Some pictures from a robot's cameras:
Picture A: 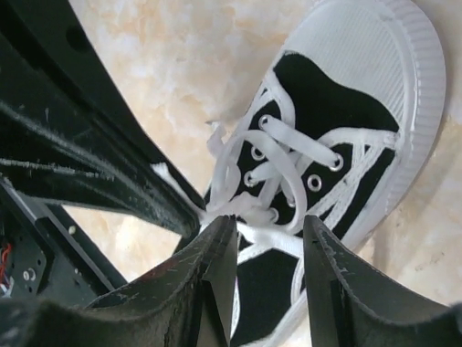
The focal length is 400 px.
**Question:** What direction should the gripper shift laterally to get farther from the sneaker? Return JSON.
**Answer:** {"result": "left"}

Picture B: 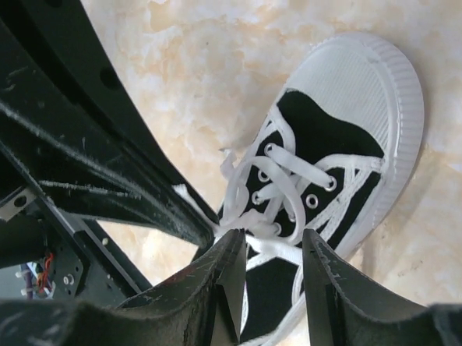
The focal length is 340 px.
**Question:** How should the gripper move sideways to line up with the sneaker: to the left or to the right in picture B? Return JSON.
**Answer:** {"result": "right"}

